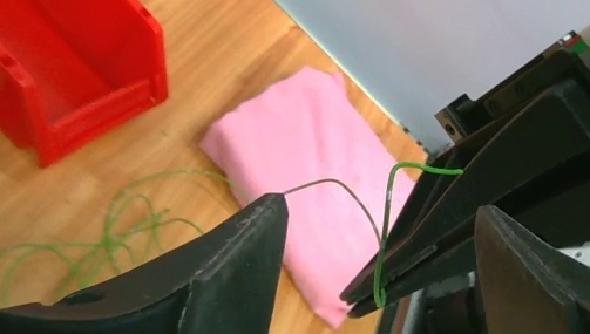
what is distance of pixel (581,213) to the camera
A. 7cm
B. 32cm
C. 15cm
D. 3cm
C. 15cm
what is distance of pixel (173,118) to the camera
A. 35cm
B. 49cm
B. 49cm
What's the distance from my viewpoint to pixel (258,320)?
A. 25cm
B. 104cm
C. 51cm
D. 12cm
D. 12cm
Quick check: how far is pixel (258,320) from pixel (128,246)?
A. 79cm
B. 31cm
C. 126cm
D. 50cm
B. 31cm
Find the distance between pixel (266,79) and the camera.
A. 58cm
B. 31cm
A. 58cm
Pixel (388,6) or pixel (128,246): which one is nearer the camera?
A. pixel (128,246)
B. pixel (388,6)
A. pixel (128,246)
need distance pixel (388,6) to pixel (266,79)
A. 12cm
B. 22cm
C. 72cm
D. 40cm
B. 22cm
how far away is pixel (173,118) from pixel (581,213)
A. 40cm
B. 56cm
A. 40cm
